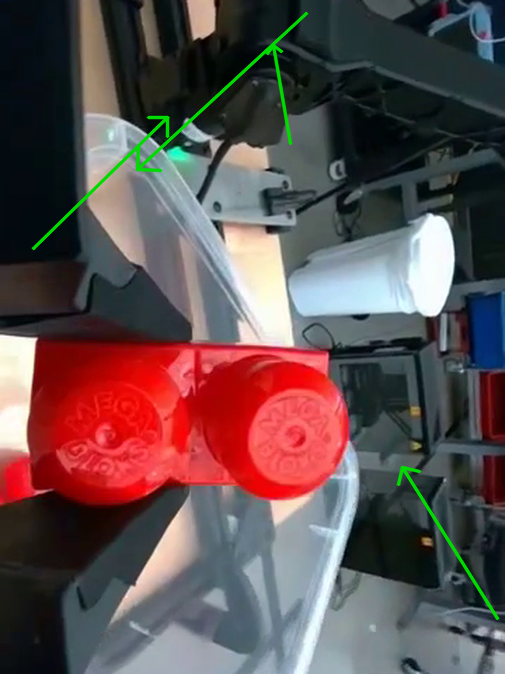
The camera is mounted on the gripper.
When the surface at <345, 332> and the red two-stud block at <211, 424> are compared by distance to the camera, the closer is the red two-stud block at <211, 424>.
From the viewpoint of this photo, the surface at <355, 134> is 2.39 meters away.
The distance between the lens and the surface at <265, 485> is 0.08 meters.
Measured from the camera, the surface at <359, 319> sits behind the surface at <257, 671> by 2.25 meters.
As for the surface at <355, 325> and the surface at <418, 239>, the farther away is the surface at <355, 325>.
